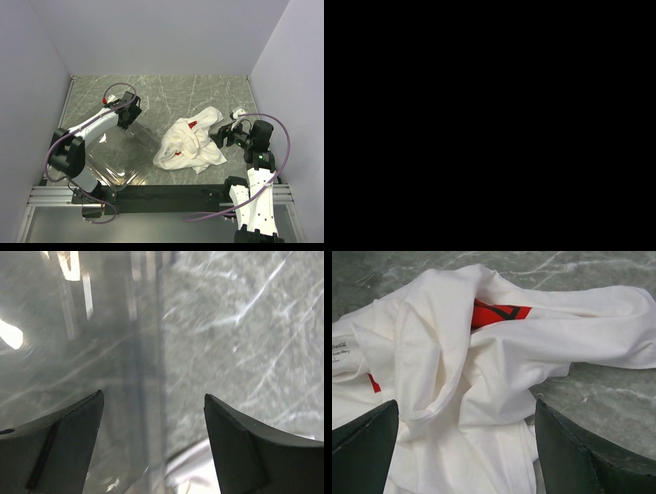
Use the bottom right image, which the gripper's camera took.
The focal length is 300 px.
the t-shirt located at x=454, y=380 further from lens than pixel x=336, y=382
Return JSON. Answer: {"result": false}
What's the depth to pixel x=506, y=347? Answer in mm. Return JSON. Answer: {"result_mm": 292}
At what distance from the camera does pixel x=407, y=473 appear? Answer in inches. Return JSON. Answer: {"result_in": 11.9}
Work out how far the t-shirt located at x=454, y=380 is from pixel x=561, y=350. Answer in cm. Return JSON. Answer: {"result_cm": 11.6}
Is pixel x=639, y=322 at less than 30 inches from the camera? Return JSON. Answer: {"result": true}
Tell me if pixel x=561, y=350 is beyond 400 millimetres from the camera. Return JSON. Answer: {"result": false}
